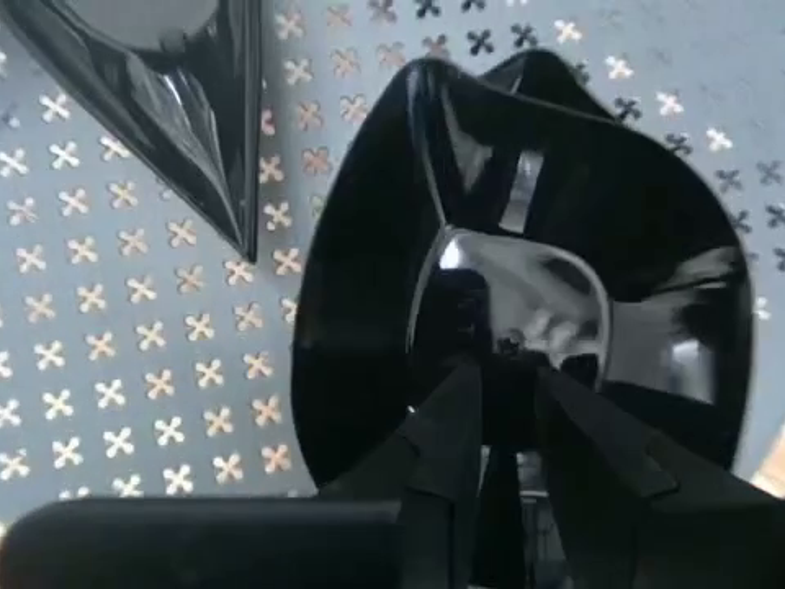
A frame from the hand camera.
Prompt: For alignment with the glossy black teardrop plate located at 154,62, how should the TCP move across and up or down in its own frame, in millimeters? Reply in plain English.
Response: The offset is 71 millimeters to the left and 63 millimeters up.

Prompt: How far away along the pointing direction is the glossy black teardrop plate located at 154,62 from the gripper fingertips, in millimeters? Reply in plain English.
Response: About 19 millimeters, forward only.

